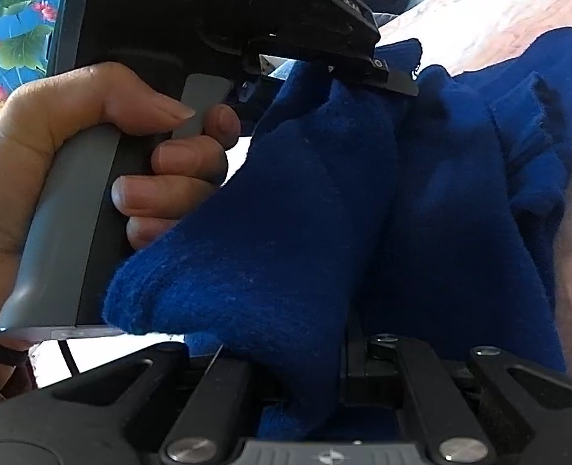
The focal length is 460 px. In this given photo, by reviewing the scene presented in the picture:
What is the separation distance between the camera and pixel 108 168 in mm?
154

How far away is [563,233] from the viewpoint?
0.158 m

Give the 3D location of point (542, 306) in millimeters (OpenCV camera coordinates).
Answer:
(82, 25, 132)

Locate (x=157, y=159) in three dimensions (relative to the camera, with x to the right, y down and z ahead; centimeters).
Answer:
(-4.6, -2.6, 16.0)

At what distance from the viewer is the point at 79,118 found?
0.151 m

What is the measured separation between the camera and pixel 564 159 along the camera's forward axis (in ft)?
0.573

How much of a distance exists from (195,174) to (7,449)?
0.125m

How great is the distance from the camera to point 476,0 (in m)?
0.447

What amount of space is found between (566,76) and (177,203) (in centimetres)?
20.8

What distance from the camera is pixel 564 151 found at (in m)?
0.177

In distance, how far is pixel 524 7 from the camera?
33.7 cm

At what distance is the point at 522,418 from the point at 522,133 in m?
0.173

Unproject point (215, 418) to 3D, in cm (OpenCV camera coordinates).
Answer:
(-1.1, 2.9, 6.7)

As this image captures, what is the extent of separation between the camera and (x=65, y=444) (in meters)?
0.056

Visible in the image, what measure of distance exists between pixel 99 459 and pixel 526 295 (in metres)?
0.133

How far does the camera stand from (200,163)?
0.165 metres
